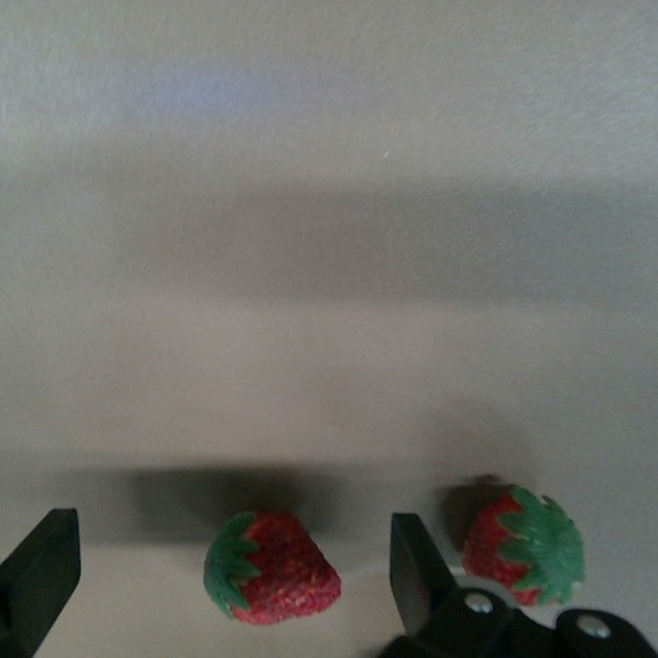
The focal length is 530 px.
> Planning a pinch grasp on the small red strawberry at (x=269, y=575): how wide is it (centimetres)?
~3.7cm
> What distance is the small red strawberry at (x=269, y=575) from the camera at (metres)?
~0.146m
